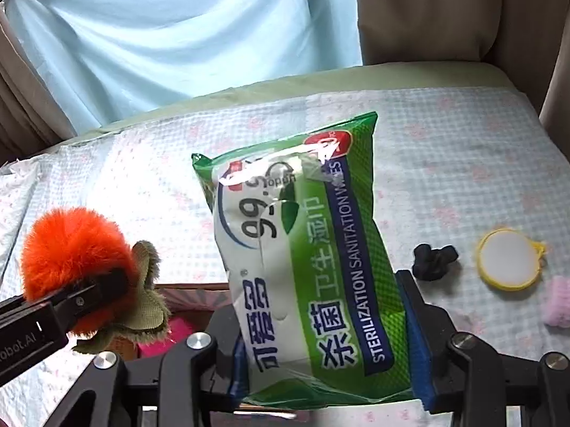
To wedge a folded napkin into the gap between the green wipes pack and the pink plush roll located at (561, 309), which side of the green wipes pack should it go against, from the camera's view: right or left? Right.
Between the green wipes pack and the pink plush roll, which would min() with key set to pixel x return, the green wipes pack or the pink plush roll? The green wipes pack.
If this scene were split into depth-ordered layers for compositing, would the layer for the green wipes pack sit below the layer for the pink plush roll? No.
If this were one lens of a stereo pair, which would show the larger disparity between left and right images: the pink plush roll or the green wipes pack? The green wipes pack.
